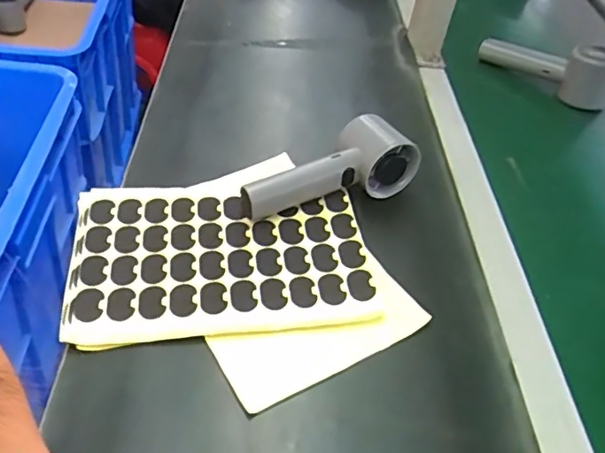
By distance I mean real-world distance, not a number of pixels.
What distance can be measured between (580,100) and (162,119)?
1.621ft

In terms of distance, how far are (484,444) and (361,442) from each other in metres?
0.076

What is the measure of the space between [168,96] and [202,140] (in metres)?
0.075

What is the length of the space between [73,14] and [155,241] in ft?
3.017

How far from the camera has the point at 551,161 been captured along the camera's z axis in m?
0.785

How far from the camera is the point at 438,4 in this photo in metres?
0.691

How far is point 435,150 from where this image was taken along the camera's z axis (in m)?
0.579

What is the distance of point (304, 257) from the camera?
44.7 centimetres

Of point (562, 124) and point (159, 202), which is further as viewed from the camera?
point (562, 124)

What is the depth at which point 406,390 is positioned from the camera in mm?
376

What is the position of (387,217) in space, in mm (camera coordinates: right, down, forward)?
(77, -8, 512)

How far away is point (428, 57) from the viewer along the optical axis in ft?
2.361

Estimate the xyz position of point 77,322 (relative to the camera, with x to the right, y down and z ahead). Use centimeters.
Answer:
(-15.6, 6.7, 38.7)

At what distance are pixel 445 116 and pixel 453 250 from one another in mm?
210

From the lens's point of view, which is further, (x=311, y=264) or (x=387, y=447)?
(x=311, y=264)

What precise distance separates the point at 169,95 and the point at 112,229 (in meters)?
0.218

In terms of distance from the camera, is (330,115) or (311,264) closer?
(311,264)

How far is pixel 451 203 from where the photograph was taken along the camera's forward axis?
51.7 cm

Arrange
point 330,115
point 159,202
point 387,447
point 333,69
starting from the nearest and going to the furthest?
1. point 387,447
2. point 159,202
3. point 330,115
4. point 333,69

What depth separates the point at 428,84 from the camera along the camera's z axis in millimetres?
675

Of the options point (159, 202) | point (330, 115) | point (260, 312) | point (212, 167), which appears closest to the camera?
point (260, 312)

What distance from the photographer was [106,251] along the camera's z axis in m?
0.434

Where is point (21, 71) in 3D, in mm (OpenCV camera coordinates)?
(-385, -213, 761)
